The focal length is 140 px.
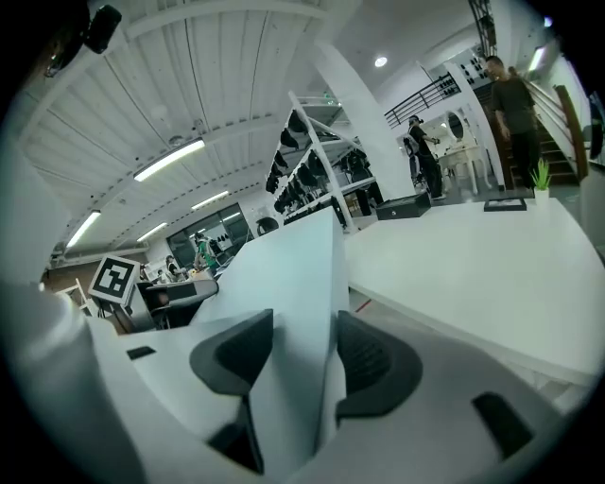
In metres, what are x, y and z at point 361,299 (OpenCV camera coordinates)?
(0.572, 0.588, 1.370)

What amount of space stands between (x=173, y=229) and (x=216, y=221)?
1.691 m

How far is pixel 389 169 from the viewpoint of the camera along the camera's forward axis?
111.3cm

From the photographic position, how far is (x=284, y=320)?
0.344 ft

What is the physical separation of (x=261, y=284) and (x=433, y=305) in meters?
0.267

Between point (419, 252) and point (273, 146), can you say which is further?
point (273, 146)

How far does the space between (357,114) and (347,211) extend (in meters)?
0.944

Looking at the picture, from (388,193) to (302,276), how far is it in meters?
1.418

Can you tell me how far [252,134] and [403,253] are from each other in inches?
135.59

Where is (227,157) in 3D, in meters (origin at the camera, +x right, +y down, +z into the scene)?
(-1.893, -2.044, 2.882)

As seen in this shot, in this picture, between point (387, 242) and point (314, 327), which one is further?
point (387, 242)

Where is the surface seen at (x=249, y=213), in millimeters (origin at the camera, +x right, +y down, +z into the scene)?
(-2182, -1119, 5183)

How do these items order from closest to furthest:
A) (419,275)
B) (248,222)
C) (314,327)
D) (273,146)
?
(314,327), (419,275), (273,146), (248,222)

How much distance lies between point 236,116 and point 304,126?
1860 mm

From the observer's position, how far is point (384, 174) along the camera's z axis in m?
1.153

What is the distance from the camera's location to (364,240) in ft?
1.981

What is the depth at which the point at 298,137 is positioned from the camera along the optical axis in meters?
1.243

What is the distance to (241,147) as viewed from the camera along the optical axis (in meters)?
2.795

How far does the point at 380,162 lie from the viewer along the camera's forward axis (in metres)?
1.121

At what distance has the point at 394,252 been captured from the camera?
1.295 feet

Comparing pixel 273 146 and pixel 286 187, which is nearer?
pixel 286 187

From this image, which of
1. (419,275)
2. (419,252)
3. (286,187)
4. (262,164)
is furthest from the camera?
(262,164)

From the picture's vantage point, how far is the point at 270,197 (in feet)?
17.927
